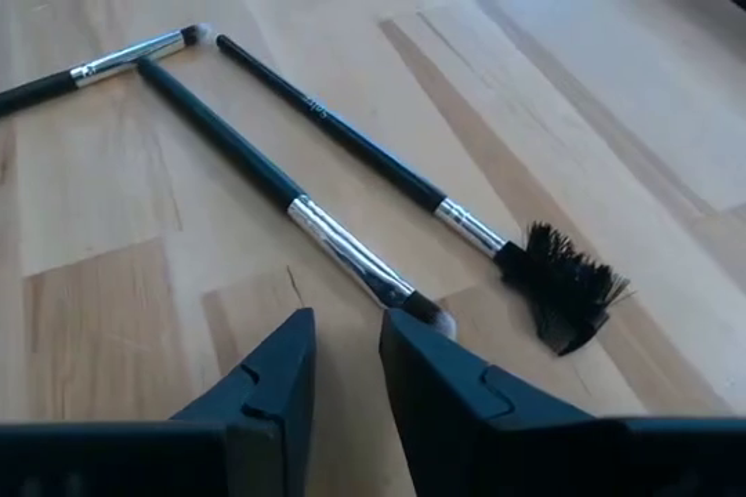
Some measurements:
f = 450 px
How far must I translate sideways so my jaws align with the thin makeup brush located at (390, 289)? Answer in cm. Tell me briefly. That's 0.9 centimetres to the right.
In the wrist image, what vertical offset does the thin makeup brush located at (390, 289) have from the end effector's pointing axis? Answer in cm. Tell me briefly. 0.8 centimetres up relative to the gripper axis.
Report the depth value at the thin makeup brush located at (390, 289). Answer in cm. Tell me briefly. The camera is 11.1 centimetres from the thin makeup brush located at (390, 289).
